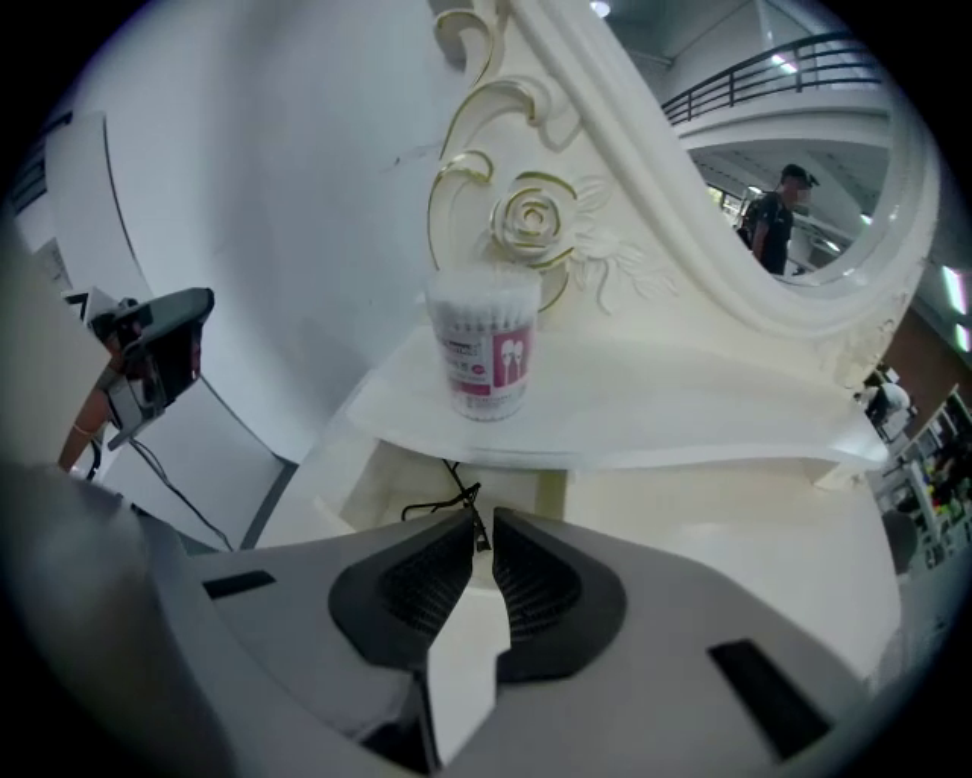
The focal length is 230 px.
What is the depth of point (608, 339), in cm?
19.8
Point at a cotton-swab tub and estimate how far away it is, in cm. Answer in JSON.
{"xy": [486, 347], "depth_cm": 10.2}
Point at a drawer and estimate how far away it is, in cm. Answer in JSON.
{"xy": [374, 479], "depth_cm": 15.5}
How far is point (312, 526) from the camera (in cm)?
17.9
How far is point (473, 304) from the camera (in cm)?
9.0
